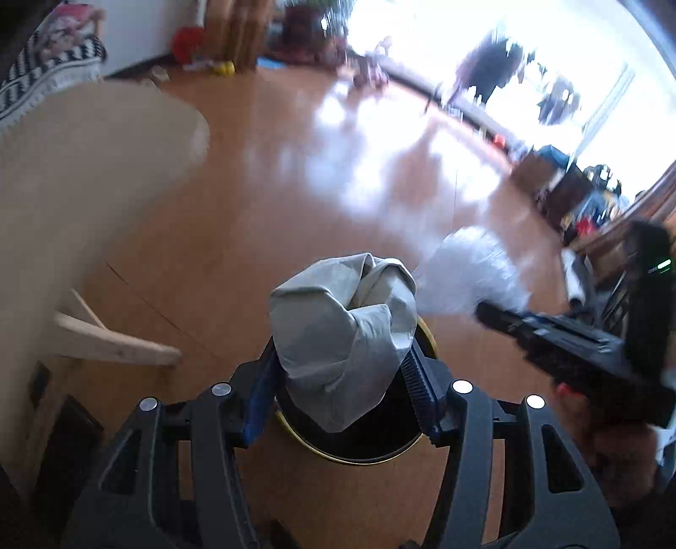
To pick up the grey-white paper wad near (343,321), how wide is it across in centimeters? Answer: Roughly 5.5 centimetres
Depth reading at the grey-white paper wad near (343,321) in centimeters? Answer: Roughly 8.9 centimetres
